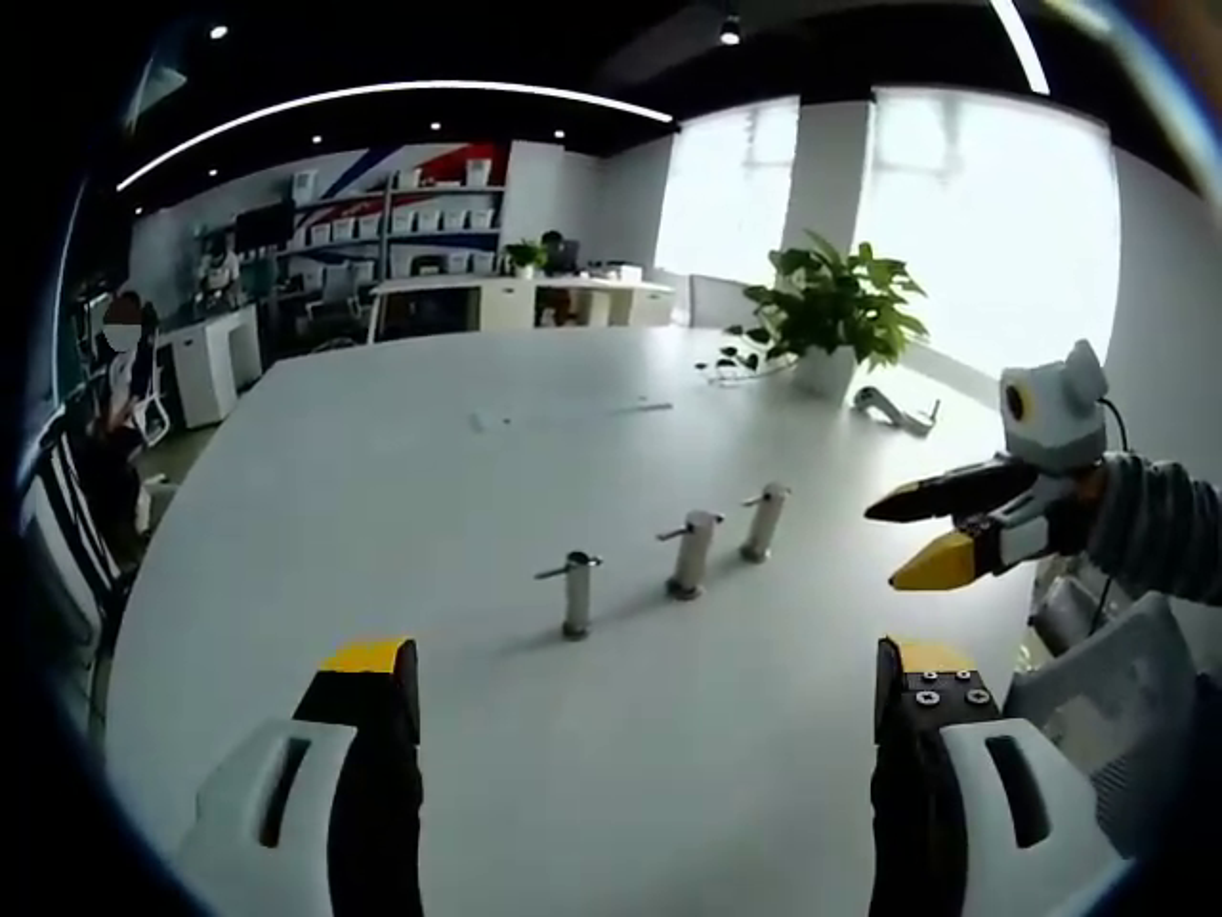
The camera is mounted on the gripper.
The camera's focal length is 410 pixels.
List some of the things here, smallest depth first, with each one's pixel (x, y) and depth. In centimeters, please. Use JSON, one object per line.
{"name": "small metal cylinder", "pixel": [577, 570], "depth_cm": 21.1}
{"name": "small metal cylinder", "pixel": [697, 532], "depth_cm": 25.4}
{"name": "white desk", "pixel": [646, 602], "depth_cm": 27.5}
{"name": "small metal cylinder", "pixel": [770, 503], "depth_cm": 30.1}
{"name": "green potted plant", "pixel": [827, 310], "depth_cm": 71.4}
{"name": "white desk", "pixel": [493, 302], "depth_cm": 258.8}
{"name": "white cabinet", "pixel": [506, 302], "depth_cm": 262.7}
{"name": "green potted plant", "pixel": [526, 255], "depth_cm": 291.4}
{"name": "white storage box", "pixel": [369, 226], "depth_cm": 340.6}
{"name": "white storage box", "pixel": [401, 218], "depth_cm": 358.8}
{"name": "white storage box", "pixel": [428, 220], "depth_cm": 375.4}
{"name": "white storage box", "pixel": [478, 170], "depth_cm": 376.3}
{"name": "white storage box", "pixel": [453, 220], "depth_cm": 392.9}
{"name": "white storage box", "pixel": [482, 262], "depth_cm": 435.9}

